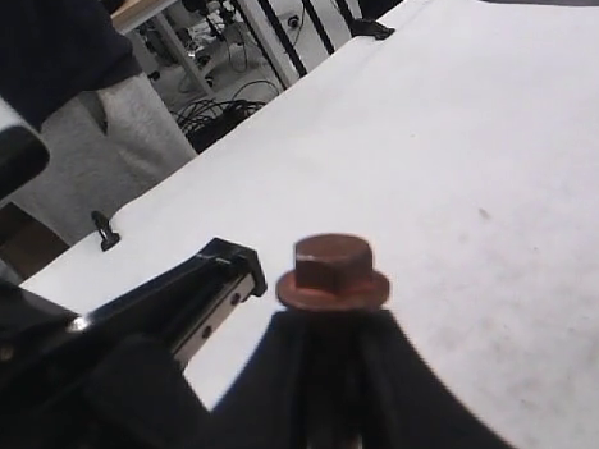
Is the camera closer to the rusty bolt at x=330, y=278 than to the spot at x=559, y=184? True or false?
True.
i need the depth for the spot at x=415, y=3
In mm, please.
780 mm.
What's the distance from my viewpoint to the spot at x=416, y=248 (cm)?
44.6 cm.
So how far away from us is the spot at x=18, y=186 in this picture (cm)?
17.3 cm.
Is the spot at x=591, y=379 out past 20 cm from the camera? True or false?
True.
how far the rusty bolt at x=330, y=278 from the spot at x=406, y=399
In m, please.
0.031 m.
